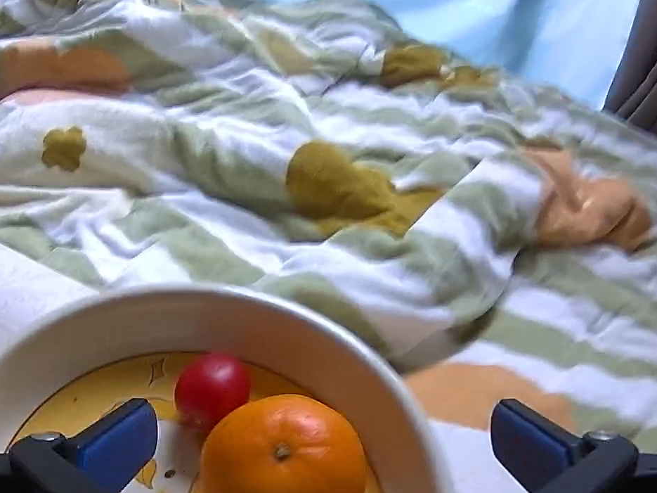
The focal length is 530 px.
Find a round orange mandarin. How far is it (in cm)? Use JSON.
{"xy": [285, 474], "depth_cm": 15.6}
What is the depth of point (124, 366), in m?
0.220
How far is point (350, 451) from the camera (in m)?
0.169
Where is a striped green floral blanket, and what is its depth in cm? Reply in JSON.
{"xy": [242, 164], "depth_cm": 60.4}
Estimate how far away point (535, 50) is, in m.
1.154
